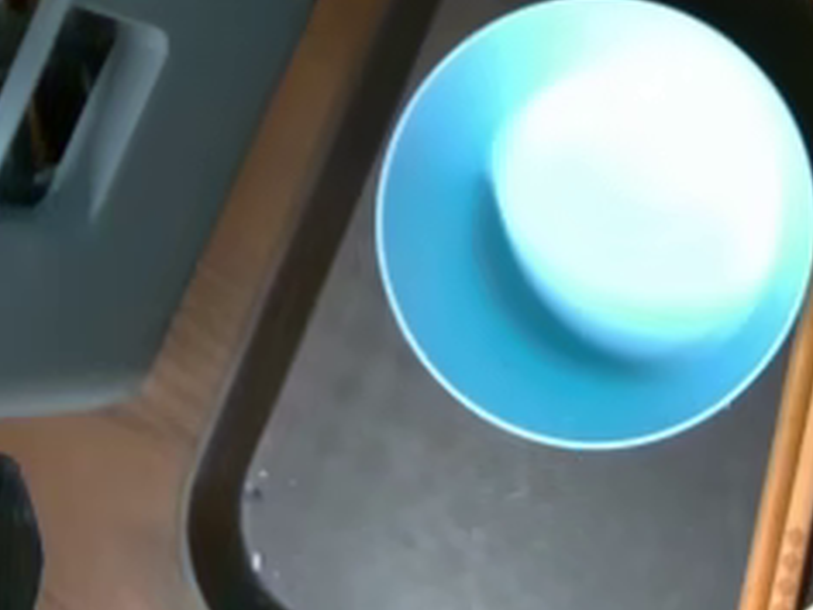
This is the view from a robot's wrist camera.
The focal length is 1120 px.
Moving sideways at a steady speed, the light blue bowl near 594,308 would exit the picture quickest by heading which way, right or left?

Right

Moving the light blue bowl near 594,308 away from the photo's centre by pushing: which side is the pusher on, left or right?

Left

